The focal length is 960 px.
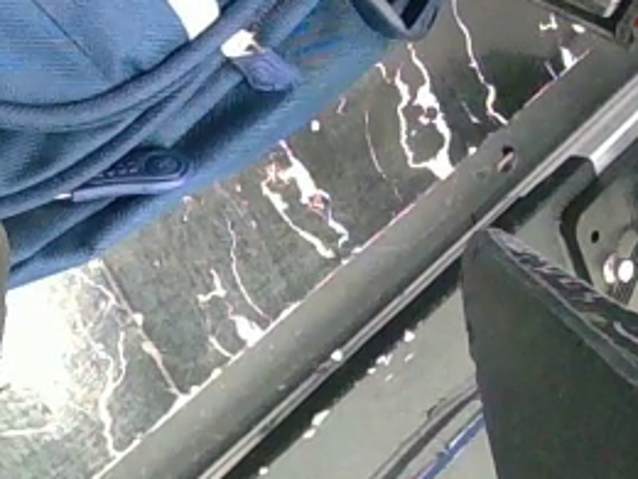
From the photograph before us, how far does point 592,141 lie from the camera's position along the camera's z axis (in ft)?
1.473

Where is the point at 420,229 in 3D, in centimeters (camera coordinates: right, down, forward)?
(4.0, -0.5, 39.3)

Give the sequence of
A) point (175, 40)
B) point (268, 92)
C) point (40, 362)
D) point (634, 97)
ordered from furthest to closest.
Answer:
point (634, 97) → point (40, 362) → point (268, 92) → point (175, 40)

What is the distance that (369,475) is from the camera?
15.53 inches

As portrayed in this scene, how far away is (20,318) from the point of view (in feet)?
0.959

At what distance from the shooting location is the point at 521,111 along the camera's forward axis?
1.369ft

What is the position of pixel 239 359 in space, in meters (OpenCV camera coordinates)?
(-0.029, 0.042, 0.348)

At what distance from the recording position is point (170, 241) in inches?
12.57

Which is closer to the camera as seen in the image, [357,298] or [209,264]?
[209,264]

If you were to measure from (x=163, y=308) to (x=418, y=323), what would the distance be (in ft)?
0.387

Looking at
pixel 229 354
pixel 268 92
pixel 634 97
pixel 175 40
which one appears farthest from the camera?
pixel 634 97

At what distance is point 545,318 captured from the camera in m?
0.112

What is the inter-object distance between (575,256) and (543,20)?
107 millimetres

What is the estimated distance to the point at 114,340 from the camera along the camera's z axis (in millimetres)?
314

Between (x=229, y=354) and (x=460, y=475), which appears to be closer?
(x=229, y=354)

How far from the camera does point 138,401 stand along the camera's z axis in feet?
1.063

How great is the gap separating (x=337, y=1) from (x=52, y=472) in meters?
0.175

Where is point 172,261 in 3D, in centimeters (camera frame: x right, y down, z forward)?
(-4.9, 0.7, 32.2)

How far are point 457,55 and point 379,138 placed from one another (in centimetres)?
5.0

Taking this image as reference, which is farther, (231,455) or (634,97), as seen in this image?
(634,97)

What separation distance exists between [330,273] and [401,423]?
7.6 cm

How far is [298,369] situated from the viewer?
1.216 feet

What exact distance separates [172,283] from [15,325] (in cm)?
5.5
